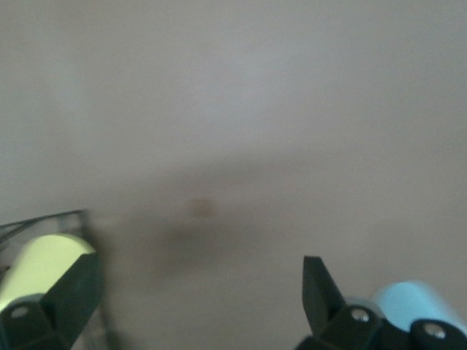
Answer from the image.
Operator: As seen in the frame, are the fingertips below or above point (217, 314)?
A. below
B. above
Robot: B. above
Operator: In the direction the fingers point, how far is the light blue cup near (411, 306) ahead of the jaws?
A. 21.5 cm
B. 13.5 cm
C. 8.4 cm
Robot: A. 21.5 cm
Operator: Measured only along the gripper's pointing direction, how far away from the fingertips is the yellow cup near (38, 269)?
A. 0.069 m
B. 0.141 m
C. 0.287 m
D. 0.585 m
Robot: B. 0.141 m
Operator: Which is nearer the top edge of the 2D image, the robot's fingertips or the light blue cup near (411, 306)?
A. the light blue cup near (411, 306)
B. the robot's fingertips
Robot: B. the robot's fingertips
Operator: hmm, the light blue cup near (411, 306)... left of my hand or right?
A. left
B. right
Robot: B. right
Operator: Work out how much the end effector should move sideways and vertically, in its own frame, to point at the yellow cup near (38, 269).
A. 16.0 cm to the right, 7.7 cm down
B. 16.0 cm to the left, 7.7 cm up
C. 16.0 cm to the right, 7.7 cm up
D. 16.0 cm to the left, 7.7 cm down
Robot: D. 16.0 cm to the left, 7.7 cm down
